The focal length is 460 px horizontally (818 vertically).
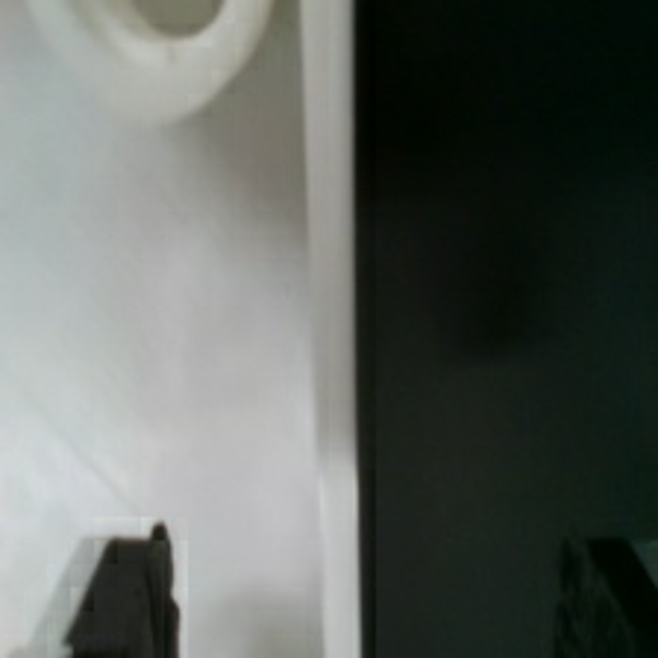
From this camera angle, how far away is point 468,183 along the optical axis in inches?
3.85

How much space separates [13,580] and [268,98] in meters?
0.091

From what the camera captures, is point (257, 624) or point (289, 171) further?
point (257, 624)

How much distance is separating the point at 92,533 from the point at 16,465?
0.019m

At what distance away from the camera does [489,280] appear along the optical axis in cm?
10.3

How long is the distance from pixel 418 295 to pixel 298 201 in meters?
0.029

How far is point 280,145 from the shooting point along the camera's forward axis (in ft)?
0.301

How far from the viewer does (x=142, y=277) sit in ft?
0.317

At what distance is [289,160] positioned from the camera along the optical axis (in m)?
0.093

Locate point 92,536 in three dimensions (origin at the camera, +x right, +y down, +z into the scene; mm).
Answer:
(-57, 28, 110)

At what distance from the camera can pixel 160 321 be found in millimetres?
99

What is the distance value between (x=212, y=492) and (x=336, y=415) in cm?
3.3

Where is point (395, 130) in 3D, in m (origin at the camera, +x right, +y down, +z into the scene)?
(0.013, -0.022, 0.095)

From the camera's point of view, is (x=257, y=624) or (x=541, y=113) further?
(x=257, y=624)

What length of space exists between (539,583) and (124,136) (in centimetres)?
11.4

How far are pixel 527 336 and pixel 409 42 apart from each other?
0.046 metres

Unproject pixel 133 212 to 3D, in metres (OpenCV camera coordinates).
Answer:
(-0.040, -0.013, 0.094)

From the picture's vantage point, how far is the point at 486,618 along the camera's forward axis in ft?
0.402

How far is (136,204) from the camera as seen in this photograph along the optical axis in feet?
0.306

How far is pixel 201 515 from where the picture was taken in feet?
0.362
